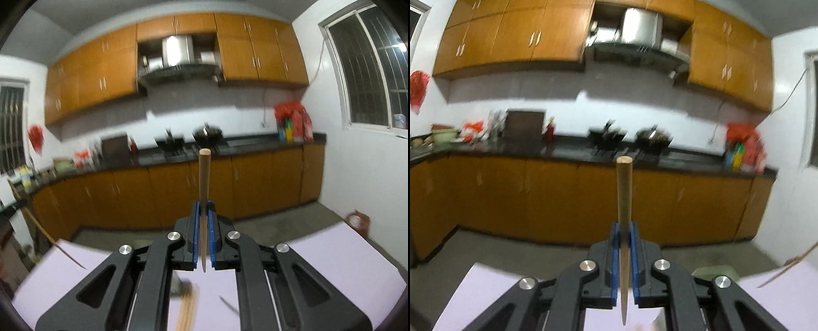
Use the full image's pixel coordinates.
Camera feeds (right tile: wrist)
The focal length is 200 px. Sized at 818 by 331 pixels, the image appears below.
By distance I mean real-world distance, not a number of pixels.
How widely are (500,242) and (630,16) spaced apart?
2208mm

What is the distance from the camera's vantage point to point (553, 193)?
4.389 ft

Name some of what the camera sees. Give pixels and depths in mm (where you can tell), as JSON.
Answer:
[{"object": "lilac table", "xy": [800, 293]}, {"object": "wooden chopstick", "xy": [624, 194], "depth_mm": 94}]

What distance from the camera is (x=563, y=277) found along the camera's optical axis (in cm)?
6.7

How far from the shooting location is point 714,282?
6.0 centimetres

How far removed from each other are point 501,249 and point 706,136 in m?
2.258

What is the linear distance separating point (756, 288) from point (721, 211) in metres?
1.248

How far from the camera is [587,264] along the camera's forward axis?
0.246 ft

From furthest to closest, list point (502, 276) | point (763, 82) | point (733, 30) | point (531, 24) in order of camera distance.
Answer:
point (763, 82) → point (733, 30) → point (531, 24) → point (502, 276)

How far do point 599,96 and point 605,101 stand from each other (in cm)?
7.9

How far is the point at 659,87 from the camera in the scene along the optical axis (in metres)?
1.809

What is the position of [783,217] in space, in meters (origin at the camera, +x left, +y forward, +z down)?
(-1.667, 1.333, 0.478)

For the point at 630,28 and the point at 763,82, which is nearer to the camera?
the point at 630,28

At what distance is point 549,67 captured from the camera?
1.553 meters

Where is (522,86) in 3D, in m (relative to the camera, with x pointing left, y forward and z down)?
(0.899, 1.673, -0.788)

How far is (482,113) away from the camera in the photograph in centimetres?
166.8

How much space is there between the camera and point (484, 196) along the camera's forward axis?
1.287 metres

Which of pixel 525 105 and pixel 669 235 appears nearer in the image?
pixel 669 235
